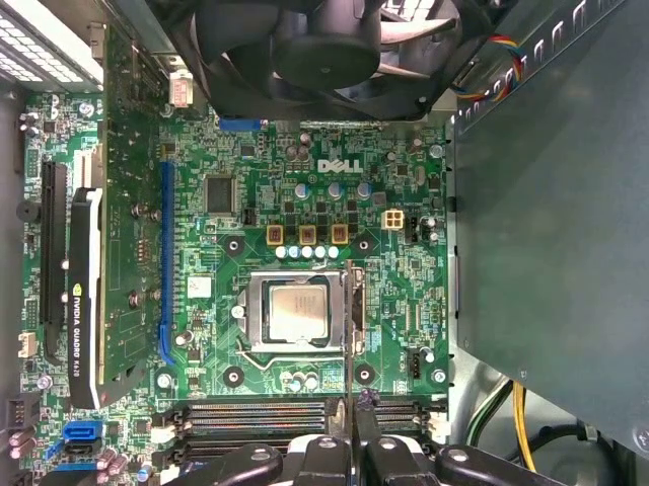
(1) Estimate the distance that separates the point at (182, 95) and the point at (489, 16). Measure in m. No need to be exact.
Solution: The point at (182, 95) and the point at (489, 16) are 0.15 m apart.
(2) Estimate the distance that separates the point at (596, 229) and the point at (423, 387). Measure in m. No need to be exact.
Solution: The point at (596, 229) and the point at (423, 387) are 0.14 m apart.
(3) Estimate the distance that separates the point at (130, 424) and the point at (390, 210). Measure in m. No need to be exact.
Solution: The point at (130, 424) and the point at (390, 210) are 0.19 m apart.
